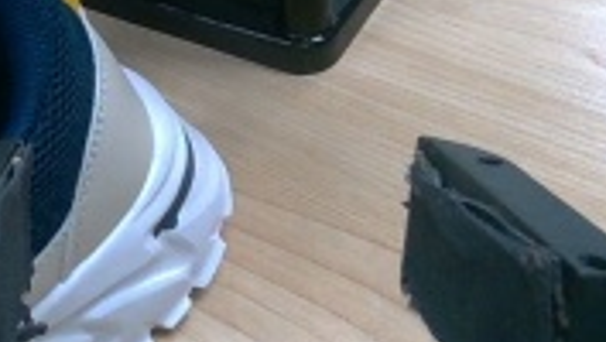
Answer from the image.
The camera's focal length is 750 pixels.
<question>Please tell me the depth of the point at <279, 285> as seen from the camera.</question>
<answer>About 8.0 inches.</answer>
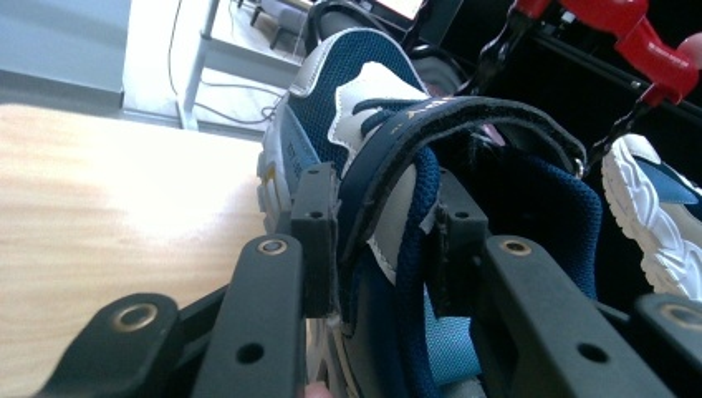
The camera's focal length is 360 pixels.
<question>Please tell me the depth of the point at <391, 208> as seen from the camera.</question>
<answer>About 3.6 inches.</answer>
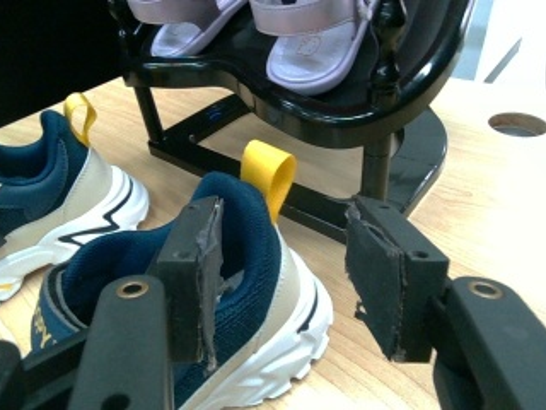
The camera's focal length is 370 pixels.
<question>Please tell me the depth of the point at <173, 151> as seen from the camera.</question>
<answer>About 14.7 inches.</answer>
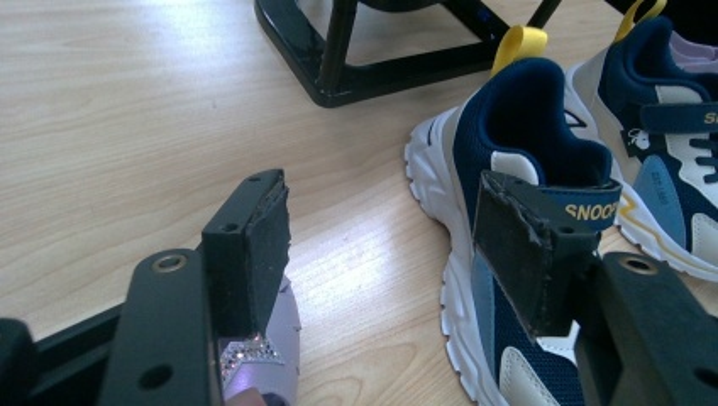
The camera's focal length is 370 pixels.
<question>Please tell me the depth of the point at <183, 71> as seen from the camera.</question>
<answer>About 11.0 inches.</answer>
